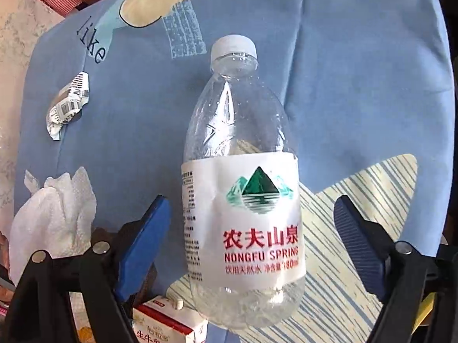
What does the white bottle at (x=245, y=243) measure across?
~0.056 metres
Range to the white bottle at (x=245, y=243)?
~0.098 metres
